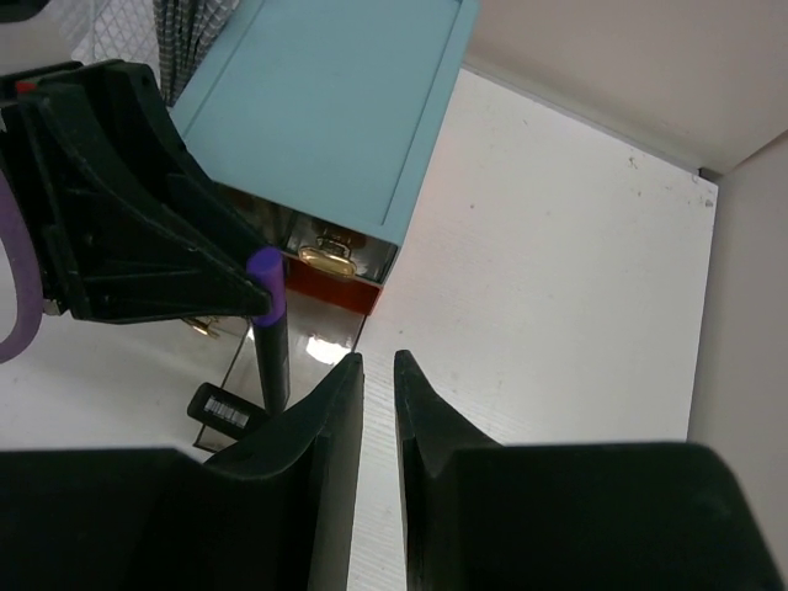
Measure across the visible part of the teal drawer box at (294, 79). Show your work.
Real span ≈ 15.9 cm
Edge pixels: (210, 52), (438, 127)
Apparent span = √((438 - 210)² + (127 - 52)²) = 240 px
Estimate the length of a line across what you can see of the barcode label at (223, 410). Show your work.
Real span ≈ 2.9 cm
Edge pixels: (207, 402), (246, 422)
Apparent span = √((246 - 207)² + (422 - 402)²) = 44 px
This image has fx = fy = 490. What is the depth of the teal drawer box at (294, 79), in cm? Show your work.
Depth = focal length · real span / apparent span = 490 · 15.9 / 240 = 32.5 cm
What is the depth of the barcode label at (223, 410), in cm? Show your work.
Depth = focal length · real span / apparent span = 490 · 2.9 / 44 = 32.3 cm
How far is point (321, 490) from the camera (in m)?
0.07
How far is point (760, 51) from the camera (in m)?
0.45
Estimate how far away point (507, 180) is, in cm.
51.4
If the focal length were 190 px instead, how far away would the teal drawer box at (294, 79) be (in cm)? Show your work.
Depth = focal length · real span / apparent span = 190 · 15.9 / 240 = 12.6 cm
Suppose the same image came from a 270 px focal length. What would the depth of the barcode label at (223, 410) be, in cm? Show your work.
Depth = focal length · real span / apparent span = 270 · 2.9 / 44 = 17.8 cm
